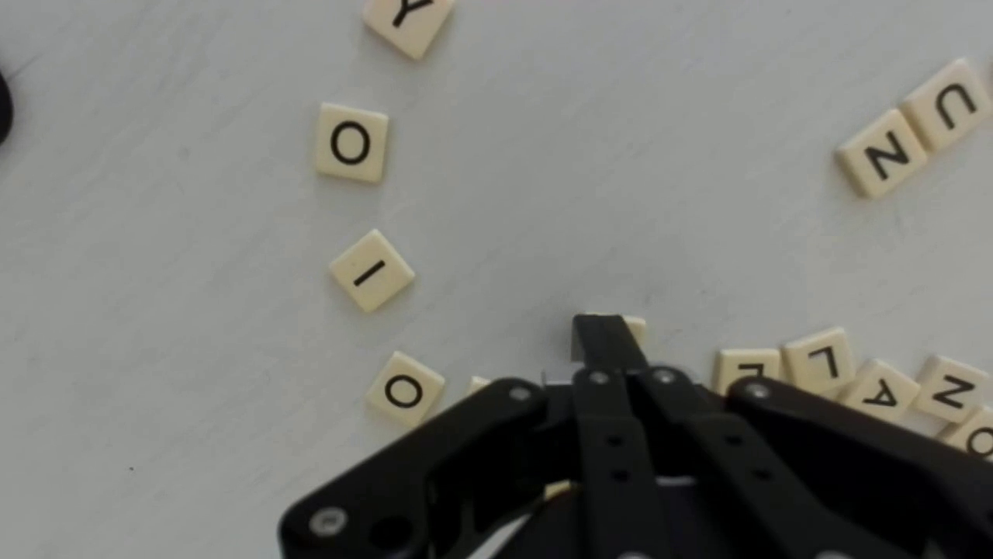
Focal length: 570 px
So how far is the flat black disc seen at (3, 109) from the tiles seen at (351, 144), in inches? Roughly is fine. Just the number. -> 4
